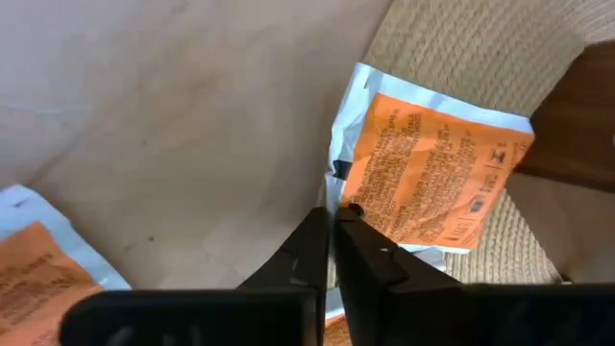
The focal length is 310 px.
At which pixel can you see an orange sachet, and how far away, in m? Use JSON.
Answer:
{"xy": [423, 174], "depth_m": 0.116}

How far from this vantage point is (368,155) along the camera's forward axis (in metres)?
0.11

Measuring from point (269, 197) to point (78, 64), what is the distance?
0.204ft

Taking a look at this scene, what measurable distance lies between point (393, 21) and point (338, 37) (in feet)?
0.07

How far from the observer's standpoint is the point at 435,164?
11.6 centimetres

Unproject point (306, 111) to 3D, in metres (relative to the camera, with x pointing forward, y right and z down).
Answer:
(0.101, 0.000, -0.019)

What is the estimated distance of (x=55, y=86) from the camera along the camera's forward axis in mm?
75

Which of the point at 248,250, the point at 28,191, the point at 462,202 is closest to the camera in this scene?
the point at 28,191

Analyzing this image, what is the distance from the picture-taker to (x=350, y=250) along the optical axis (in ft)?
0.27

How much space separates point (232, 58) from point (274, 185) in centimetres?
4.1

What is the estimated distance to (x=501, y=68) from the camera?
129 mm

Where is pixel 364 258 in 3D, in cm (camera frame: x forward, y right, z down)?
(7.0, 1.3, 1.9)

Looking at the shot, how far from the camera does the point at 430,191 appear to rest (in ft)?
0.39

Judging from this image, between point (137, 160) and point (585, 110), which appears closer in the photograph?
point (137, 160)

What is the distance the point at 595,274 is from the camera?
0.495ft

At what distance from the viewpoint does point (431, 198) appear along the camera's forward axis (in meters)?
0.12

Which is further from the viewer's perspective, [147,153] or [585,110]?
[585,110]

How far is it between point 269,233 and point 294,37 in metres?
0.06

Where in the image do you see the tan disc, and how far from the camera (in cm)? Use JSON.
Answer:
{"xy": [462, 48], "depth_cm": 12.0}
